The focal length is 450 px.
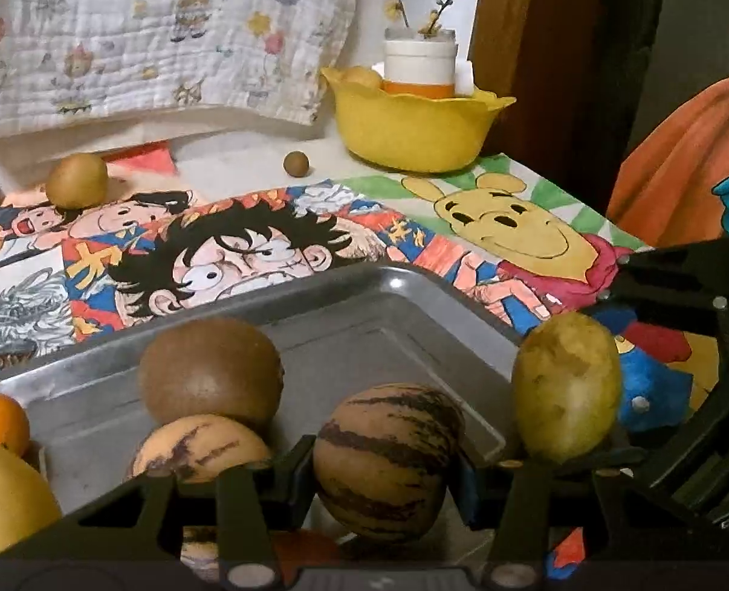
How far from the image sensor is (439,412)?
127 millimetres

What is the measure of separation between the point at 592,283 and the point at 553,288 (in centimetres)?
5.8

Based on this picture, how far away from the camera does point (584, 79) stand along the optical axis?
0.575 meters

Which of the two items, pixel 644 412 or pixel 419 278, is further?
pixel 419 278

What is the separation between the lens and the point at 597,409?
0.154 m

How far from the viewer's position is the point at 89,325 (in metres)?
0.237

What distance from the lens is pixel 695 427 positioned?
0.387ft

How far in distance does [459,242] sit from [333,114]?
30.3cm

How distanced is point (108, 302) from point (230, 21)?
32.5cm

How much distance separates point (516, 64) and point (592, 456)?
0.519 m

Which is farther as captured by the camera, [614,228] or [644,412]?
[614,228]

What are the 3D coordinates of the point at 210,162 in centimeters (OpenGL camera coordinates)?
(-17.5, 15.4, -47.5)

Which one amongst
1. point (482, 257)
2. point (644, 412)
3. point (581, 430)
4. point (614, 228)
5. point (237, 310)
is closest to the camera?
point (581, 430)

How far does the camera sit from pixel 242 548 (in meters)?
0.064

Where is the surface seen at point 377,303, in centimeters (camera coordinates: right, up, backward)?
(0.8, -0.5, -28.1)

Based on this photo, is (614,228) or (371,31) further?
(371,31)

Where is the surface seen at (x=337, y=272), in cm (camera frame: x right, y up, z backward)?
(-1.7, 1.5, -28.3)

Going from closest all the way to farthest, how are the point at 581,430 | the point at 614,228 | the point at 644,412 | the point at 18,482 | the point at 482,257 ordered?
the point at 18,482 < the point at 581,430 < the point at 644,412 < the point at 482,257 < the point at 614,228

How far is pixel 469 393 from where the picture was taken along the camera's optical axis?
22.3 centimetres

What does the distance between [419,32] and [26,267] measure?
0.426 meters

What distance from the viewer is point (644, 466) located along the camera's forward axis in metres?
0.124

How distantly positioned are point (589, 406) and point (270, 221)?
0.283m

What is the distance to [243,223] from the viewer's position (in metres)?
0.352
